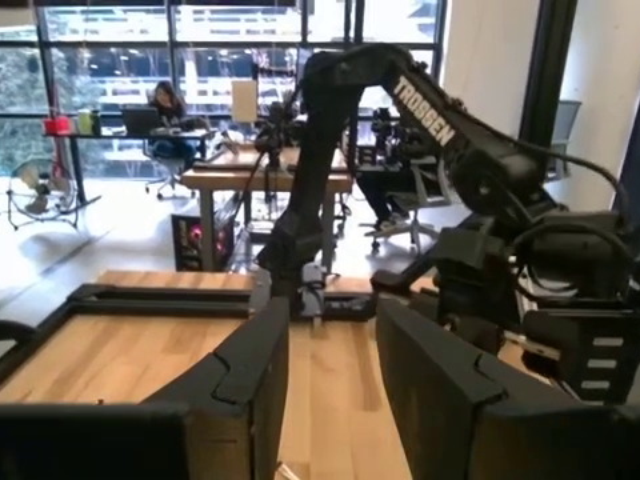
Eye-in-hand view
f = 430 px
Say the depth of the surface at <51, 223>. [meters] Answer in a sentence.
In camera coordinates, the surface at <51, 223> has a depth of 3.773 metres.
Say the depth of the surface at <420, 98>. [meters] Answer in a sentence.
In camera coordinates, the surface at <420, 98> has a depth of 0.481 metres.
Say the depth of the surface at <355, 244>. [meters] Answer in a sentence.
In camera coordinates, the surface at <355, 244> has a depth of 3.284 metres.
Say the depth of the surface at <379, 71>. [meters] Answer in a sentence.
In camera coordinates, the surface at <379, 71> has a depth of 0.510 metres.
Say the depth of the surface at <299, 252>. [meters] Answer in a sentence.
In camera coordinates, the surface at <299, 252> has a depth of 0.686 metres.
